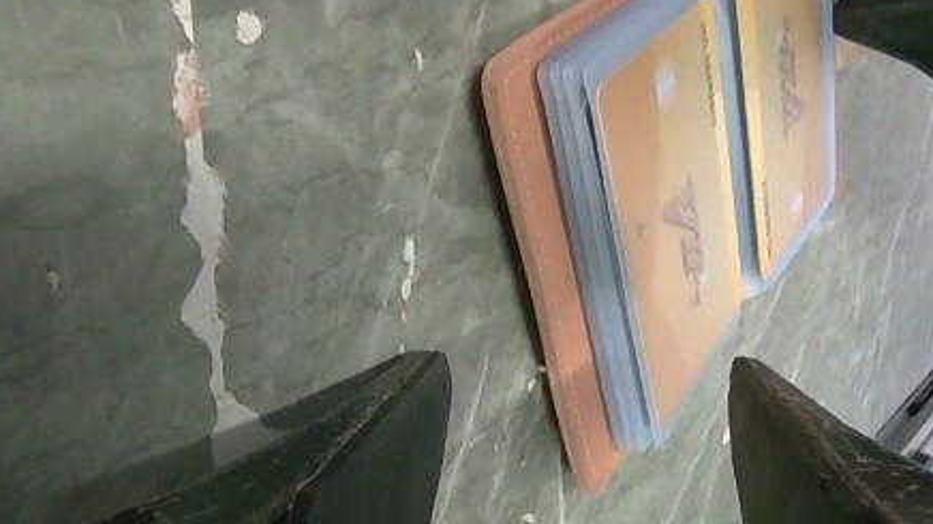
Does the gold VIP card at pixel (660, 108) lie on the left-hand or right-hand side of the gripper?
Right.
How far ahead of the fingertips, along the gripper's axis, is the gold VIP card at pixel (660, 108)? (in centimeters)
5.5 centimeters.
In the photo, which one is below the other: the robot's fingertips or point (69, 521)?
Point (69, 521).
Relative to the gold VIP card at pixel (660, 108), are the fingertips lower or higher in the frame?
Lower.
